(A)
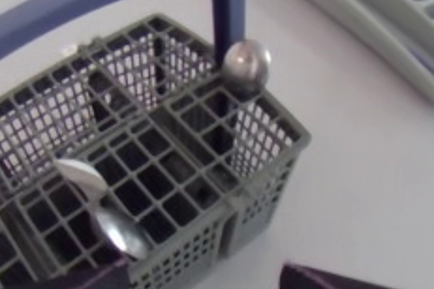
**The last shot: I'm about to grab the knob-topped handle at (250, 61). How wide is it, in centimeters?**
2.8 cm.

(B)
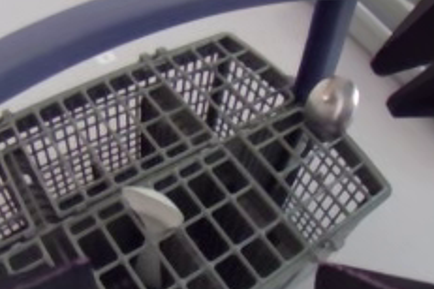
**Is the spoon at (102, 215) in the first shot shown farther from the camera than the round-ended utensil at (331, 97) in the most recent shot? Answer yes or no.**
No.

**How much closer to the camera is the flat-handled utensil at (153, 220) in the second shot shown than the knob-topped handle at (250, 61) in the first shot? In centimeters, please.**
5.6 cm.

